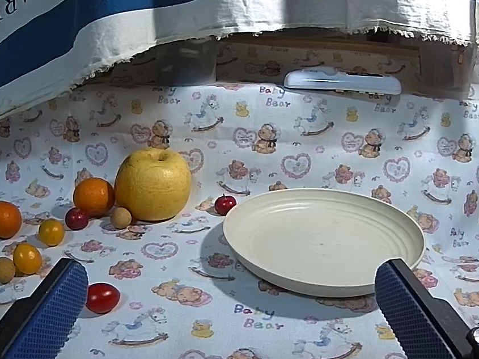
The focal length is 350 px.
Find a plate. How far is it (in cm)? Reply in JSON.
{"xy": [323, 240], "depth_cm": 33.3}
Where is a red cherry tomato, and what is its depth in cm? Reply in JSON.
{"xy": [103, 297], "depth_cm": 23.0}
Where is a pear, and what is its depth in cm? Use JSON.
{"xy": [153, 185], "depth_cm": 36.0}
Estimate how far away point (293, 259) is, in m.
0.30
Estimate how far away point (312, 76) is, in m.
0.39
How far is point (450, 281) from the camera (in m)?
0.27
